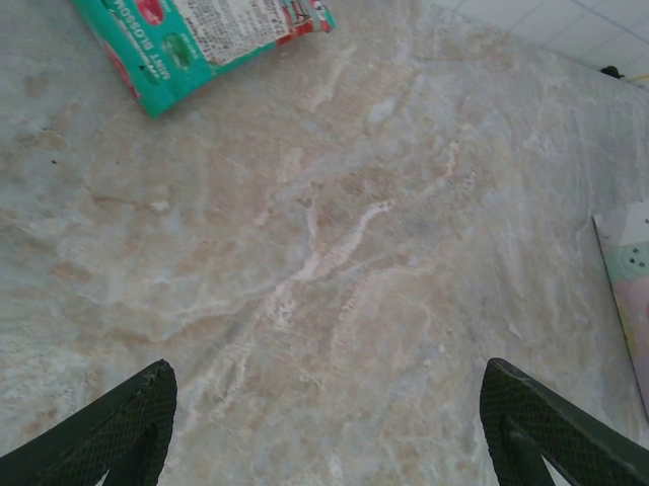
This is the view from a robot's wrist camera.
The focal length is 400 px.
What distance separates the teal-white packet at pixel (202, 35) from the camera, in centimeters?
20.8 centimeters.
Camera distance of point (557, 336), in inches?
12.5 inches, roughly.
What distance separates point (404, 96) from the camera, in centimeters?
Roughly 30.4 centimeters.
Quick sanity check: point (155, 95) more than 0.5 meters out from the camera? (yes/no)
no
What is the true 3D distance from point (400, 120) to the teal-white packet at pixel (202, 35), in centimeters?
About 15.1 centimeters.
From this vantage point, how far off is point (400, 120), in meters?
It's 0.296 meters away.
